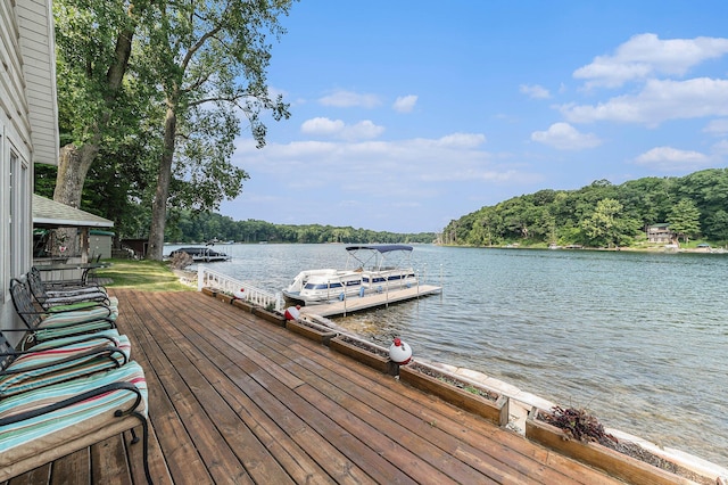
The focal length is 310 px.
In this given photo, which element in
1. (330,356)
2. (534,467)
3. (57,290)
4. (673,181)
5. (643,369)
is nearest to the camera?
(534,467)

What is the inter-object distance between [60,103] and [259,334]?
36.6ft

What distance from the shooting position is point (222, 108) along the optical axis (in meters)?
18.6

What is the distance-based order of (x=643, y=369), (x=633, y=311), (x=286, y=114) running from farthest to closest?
1. (x=286, y=114)
2. (x=633, y=311)
3. (x=643, y=369)

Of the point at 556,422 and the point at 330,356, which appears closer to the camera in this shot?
the point at 556,422

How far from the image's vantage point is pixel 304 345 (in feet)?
13.4

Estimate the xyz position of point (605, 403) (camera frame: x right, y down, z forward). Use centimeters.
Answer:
(457, 305, 587)

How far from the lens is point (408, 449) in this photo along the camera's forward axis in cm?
209

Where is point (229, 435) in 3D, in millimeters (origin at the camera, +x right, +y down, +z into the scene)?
(-943, 1348, 2170)

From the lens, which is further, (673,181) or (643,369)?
(673,181)

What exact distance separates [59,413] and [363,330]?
358 inches

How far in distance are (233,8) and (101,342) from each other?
16730mm

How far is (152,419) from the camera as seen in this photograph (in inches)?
92.4

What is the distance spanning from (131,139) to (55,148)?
1219cm

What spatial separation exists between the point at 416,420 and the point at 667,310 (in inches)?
699

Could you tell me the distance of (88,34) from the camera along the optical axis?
9562mm

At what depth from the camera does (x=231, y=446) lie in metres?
2.05

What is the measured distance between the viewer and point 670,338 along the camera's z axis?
1014 centimetres

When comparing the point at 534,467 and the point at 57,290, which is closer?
the point at 534,467

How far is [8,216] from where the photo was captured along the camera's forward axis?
10.4 ft

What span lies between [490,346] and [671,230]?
76621 millimetres

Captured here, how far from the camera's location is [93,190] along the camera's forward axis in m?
18.7

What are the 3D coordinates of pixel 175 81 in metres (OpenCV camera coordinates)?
(-7.47, -6.39, 12.32)
